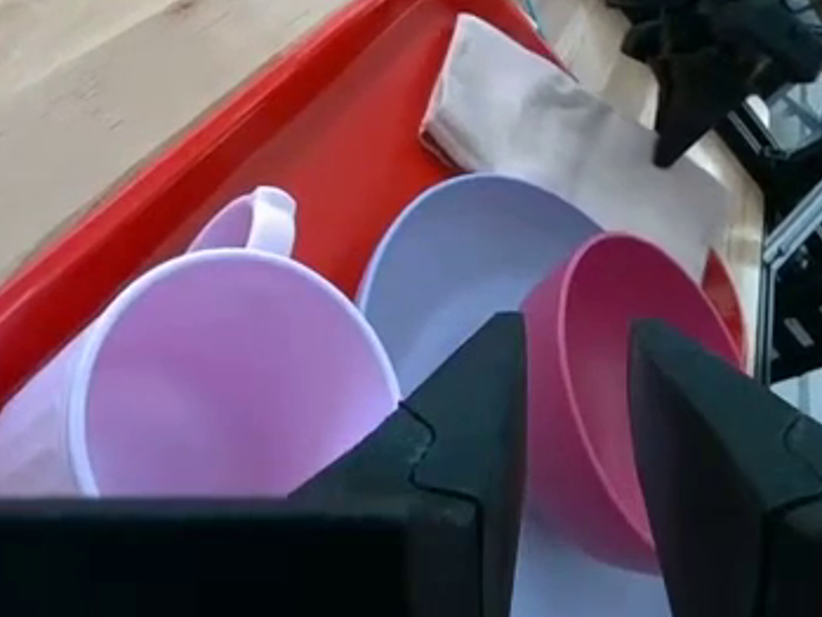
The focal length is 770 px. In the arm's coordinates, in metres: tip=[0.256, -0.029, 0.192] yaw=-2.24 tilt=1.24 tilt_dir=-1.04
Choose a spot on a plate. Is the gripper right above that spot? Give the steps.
Plate: pixel (455, 262)
Where the gripper would land: (56, 611)
Gap right in the image ≈ 0.117 m
Gap up in the image ≈ 0.178 m
Image right, in the arm's axes = (cos(yaw), sin(yaw)) = (cos(-2.24), sin(-2.24)) = (-0.620, -0.784)
Image up, in the arm's axes = (-sin(yaw), cos(yaw)) = (0.784, -0.620)
Move = gap right * image right + gap up * image up = 0.117 * (-0.620, -0.784) + 0.178 * (0.784, -0.620) = (0.067, -0.202) m
Target = tip + move = (0.256, -0.029) + (0.067, -0.202) = (0.323, -0.231) m
Length of the move = sqrt(0.067^2 + (-0.202)^2) = 0.213 m
Lined up (within 0.02 m)? 0.213 >= 0.02, so no
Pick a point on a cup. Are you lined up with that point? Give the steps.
Cup: pixel (220, 377)
Where the gripper would land: (56, 611)
Gap right in the image ≈ 0.013 m
Gap up in the image ≈ 0.066 m
Image right, in the arm's axes = (cos(yaw), sin(yaw)) = (cos(-2.24), sin(-2.24)) = (-0.620, -0.784)
Image up, in the arm's axes = (-sin(yaw), cos(yaw)) = (0.784, -0.620)
Move = gap right * image right + gap up * image up = 0.013 * (-0.620, -0.784) + 0.066 * (0.784, -0.620) = (0.044, -0.051) m
Target = tip + move = (0.256, -0.029) + (0.044, -0.051) = (0.300, -0.080) m
Length of the move = sqrt(0.044^2 + (-0.051)^2) = 0.067 m
Lined up (within 0.02 m)? 0.067 >= 0.02, so no
